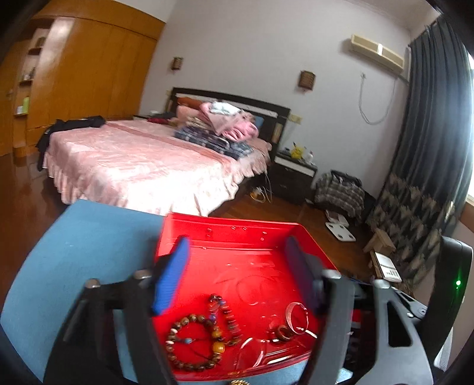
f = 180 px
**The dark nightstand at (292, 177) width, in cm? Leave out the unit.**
49

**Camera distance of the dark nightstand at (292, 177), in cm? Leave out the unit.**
192

